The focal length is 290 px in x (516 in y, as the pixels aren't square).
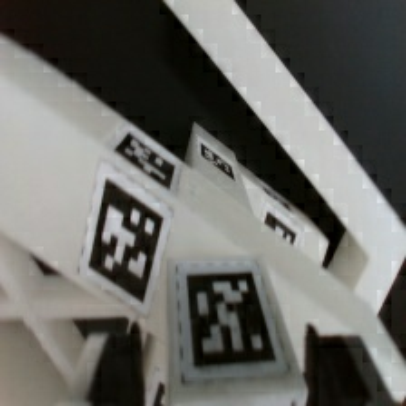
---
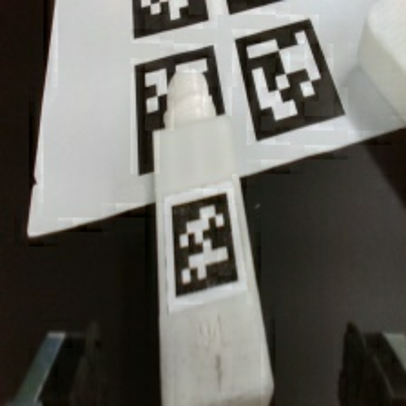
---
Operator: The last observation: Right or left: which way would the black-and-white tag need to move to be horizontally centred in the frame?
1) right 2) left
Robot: 2)
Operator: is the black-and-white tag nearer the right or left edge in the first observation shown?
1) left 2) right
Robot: 1)
